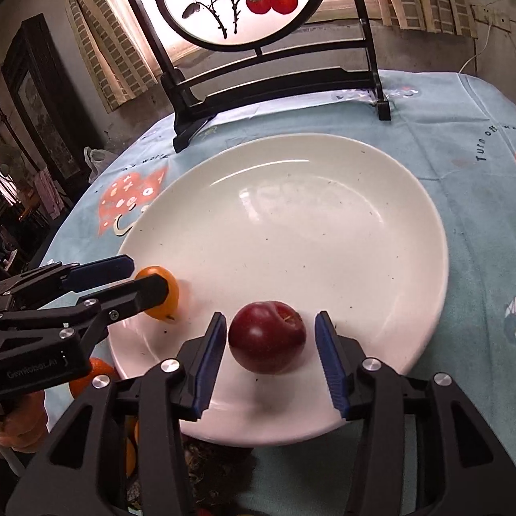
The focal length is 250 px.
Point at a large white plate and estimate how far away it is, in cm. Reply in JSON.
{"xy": [296, 218], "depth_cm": 19.8}
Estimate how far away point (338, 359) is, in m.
0.082
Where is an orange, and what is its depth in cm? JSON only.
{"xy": [171, 303], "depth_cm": 16.0}
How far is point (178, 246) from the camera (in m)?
0.221
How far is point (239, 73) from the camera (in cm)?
83.1
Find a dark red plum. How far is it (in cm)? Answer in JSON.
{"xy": [268, 337], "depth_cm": 10.8}
